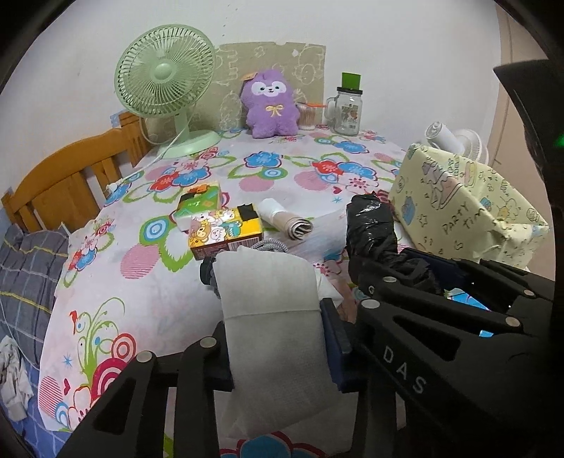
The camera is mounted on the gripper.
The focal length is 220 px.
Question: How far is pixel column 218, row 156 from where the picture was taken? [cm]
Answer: roughly 41.2 centimeters

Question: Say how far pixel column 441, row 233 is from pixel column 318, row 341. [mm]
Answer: roughly 163 millimeters

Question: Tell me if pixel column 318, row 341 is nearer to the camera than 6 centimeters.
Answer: no

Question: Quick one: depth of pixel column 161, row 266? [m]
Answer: roughly 0.201 meters

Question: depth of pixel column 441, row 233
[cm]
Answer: roughly 16.6 centimeters

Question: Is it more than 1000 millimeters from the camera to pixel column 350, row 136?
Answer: no

